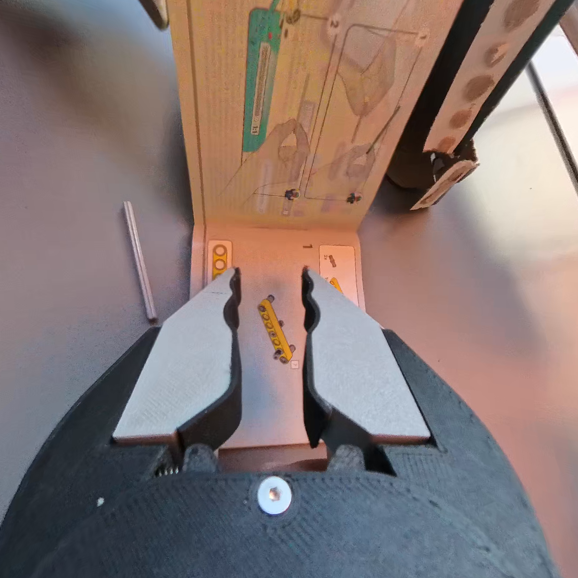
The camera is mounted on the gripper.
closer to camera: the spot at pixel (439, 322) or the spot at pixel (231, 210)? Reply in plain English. The spot at pixel (231, 210) is closer to the camera.
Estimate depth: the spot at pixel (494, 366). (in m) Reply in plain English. About 0.18 m.
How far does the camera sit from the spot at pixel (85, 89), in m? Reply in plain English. 0.18 m.
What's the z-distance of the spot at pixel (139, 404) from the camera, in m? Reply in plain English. I'd say 0.07 m.
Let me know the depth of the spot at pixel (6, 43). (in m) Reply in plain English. Estimated at 0.18 m.
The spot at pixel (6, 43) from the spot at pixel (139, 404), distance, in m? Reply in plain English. About 0.26 m.
